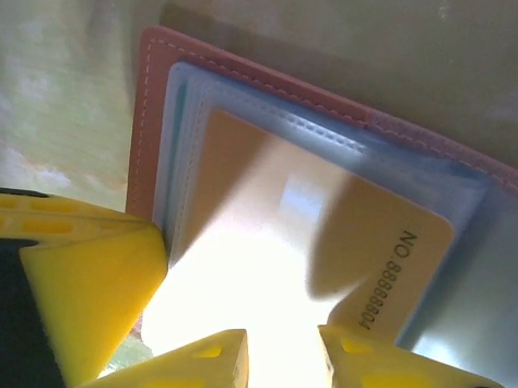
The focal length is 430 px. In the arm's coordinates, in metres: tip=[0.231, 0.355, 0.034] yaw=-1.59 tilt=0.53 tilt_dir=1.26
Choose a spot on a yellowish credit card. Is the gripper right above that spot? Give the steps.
Yellowish credit card: at (282, 225)
Going straight down, the gripper lands at: (305, 319)
Offset right in the picture ≈ -0.005 m
Offset up in the picture ≈ 0.024 m
Picture right, in the arm's axes = (cos(yaw), sin(yaw)) = (cos(-1.59), sin(-1.59)) = (-0.019, -1.000)
Picture up, in the arm's axes = (-sin(yaw), cos(yaw)) = (1.000, -0.019)
Move = offset right × picture right + offset up × picture up = -0.005 × (-0.019, -1.000) + 0.024 × (1.000, -0.019) = (0.024, 0.005) m
Goal = tip + move = (0.231, 0.355) + (0.024, 0.005) = (0.255, 0.360) m
Distance to move = √(0.024² + 0.005²) = 0.025 m
Lined up (within 0.02 m)? 0.025 ≥ 0.02, so no
